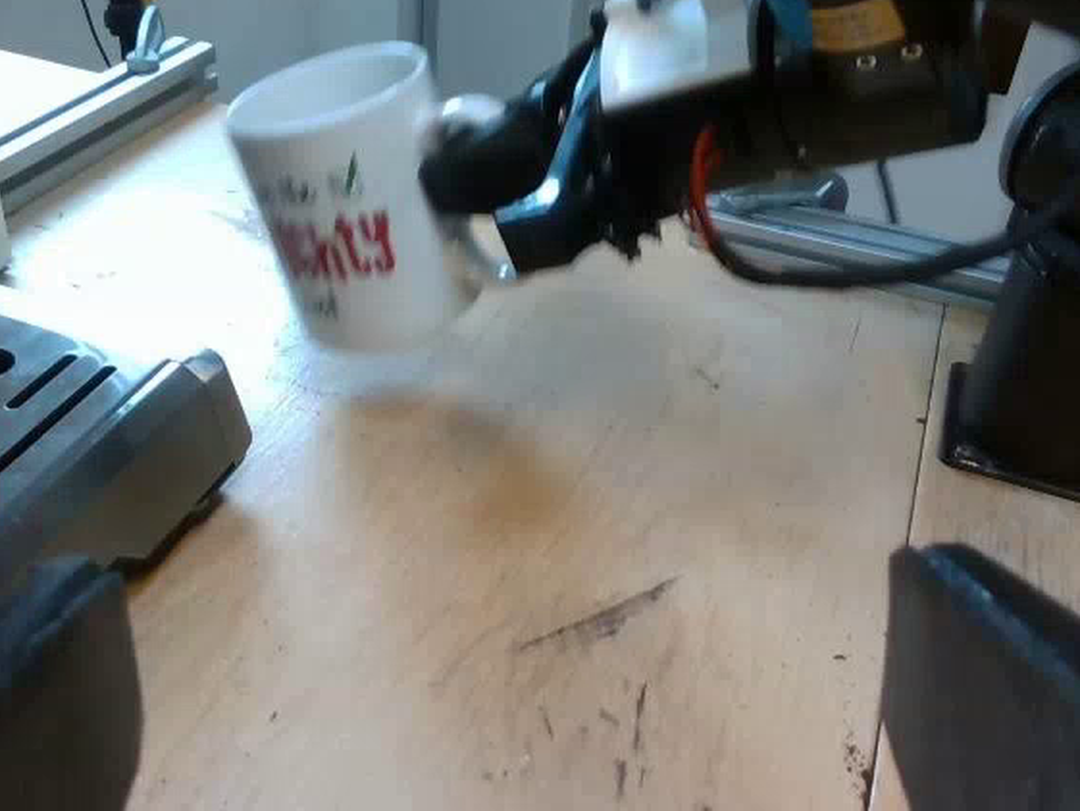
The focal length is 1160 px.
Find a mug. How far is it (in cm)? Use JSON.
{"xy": [349, 205], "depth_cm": 42.2}
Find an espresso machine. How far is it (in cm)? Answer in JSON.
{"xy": [51, 397], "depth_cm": 39.0}
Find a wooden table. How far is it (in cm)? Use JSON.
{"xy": [628, 523], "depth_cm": 44.4}
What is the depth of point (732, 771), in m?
0.36
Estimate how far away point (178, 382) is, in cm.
40.5
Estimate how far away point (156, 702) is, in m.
0.36
